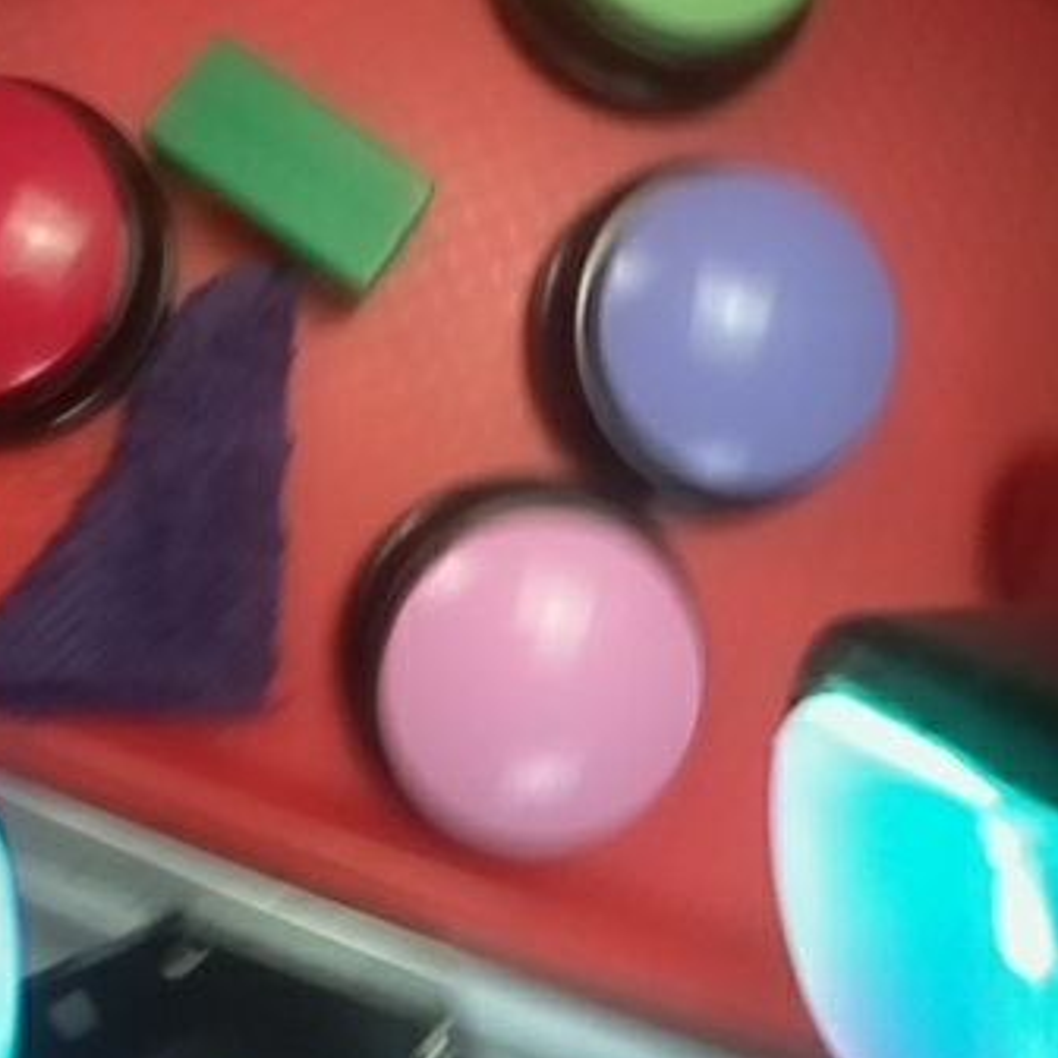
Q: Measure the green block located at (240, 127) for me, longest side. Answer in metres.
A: 0.059 metres
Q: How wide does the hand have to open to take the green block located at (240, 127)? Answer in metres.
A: 0.029 metres
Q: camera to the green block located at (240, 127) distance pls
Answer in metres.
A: 0.224 metres
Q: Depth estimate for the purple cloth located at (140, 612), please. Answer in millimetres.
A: 231 millimetres
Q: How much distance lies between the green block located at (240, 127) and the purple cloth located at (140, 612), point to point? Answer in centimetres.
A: 10.9 centimetres
